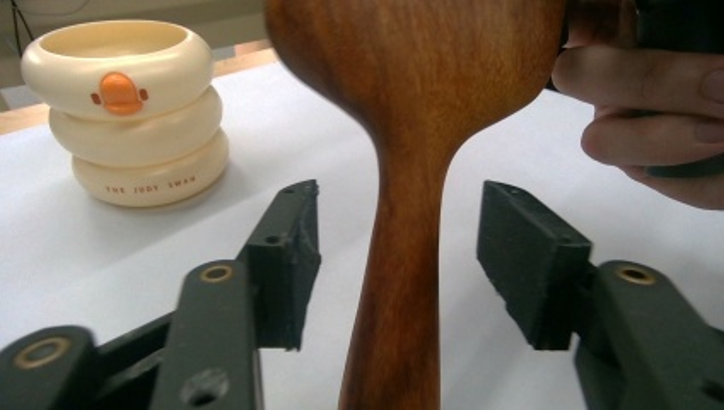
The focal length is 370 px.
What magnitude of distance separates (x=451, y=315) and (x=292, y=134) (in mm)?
225

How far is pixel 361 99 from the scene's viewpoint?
8.0 centimetres

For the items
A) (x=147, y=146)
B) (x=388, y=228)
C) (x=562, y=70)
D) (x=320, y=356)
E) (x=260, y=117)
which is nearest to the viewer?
(x=388, y=228)

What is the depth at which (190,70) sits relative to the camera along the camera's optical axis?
0.22 metres

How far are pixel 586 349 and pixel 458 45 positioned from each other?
0.218 ft

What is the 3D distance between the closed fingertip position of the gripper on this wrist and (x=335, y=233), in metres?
0.14

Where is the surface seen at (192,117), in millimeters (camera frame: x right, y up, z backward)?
(-108, 56, -235)

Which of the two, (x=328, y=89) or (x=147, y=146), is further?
(x=147, y=146)

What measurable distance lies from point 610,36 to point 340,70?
12.2cm

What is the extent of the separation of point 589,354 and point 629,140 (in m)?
0.09

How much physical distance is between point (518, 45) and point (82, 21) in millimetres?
1582

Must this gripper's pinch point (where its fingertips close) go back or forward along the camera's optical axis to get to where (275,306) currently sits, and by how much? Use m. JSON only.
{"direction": "back", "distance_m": 0.031}

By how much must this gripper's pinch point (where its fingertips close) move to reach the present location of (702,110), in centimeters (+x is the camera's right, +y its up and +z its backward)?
(9.6, 3.2, -0.3)

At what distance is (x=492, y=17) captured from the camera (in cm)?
7.8

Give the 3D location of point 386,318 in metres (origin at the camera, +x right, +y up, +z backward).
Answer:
(0.007, -0.030, -0.100)

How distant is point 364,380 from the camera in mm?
101

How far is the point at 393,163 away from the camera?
0.09 m

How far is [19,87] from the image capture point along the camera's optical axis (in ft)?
3.95

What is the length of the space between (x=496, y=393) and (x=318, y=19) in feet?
0.58

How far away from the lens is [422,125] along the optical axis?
8.2 cm

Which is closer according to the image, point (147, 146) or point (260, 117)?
point (147, 146)

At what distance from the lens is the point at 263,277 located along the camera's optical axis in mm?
79

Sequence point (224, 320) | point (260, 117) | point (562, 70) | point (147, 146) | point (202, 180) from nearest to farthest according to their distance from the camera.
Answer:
point (224, 320), point (562, 70), point (147, 146), point (202, 180), point (260, 117)

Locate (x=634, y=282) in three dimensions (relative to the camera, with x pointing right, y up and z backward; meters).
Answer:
(0.049, -0.014, -0.066)

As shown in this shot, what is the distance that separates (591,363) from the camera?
7.0 cm

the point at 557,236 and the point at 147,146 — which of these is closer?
the point at 557,236

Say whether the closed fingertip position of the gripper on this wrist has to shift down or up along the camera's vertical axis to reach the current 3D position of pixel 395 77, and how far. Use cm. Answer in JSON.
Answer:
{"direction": "up", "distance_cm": 2.9}
